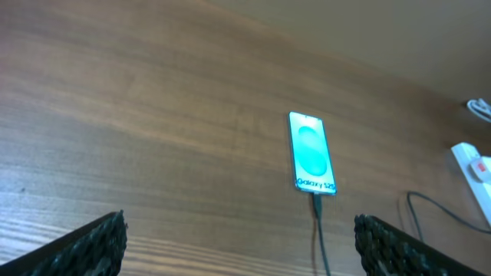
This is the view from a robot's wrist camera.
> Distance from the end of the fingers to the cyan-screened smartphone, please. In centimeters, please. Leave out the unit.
31.3
